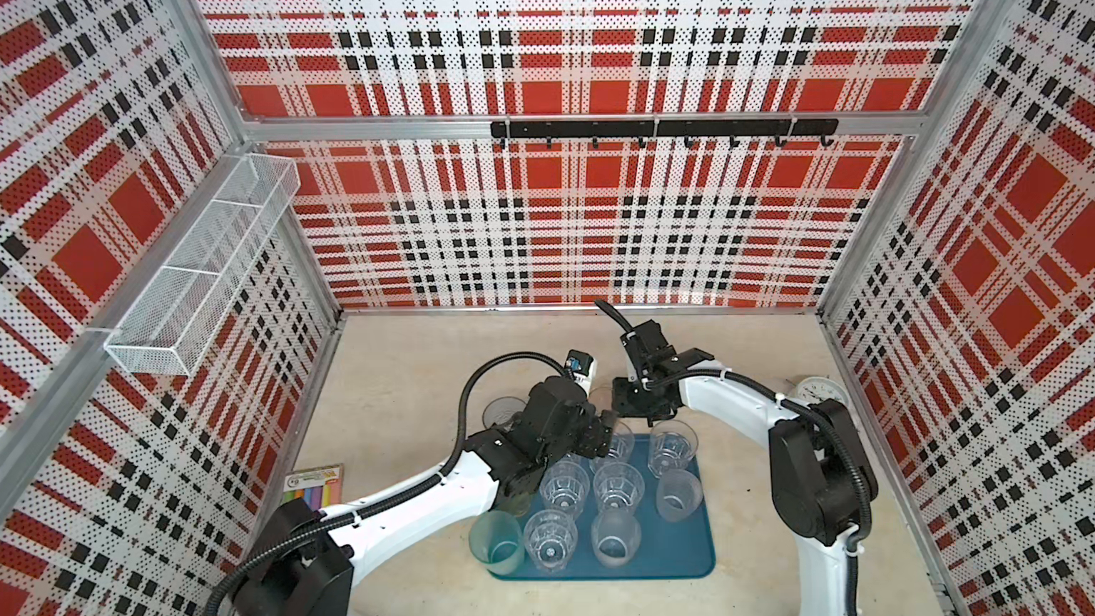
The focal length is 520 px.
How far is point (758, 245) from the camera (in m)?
1.15
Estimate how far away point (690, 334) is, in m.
1.19
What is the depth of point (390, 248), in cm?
114.6
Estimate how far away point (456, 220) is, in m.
1.10
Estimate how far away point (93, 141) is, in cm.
64.2
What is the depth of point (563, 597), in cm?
82.6
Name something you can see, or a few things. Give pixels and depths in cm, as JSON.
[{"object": "clear cup", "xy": [616, 490], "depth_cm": 92.9}, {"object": "white wire mesh basket", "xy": [165, 330], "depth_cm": 69.2}, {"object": "black hook rail", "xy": [594, 130], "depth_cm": 89.3}]
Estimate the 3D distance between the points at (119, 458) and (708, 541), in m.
0.86
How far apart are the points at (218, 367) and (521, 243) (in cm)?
62.1
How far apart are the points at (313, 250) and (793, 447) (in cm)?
103.1
